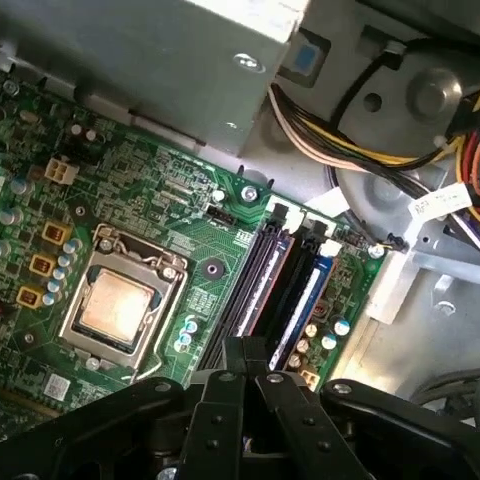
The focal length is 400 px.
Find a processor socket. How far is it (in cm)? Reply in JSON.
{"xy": [132, 282], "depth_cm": 20.4}
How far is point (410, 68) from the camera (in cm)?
20.5
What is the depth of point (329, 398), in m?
0.109
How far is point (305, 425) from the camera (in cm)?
9.1
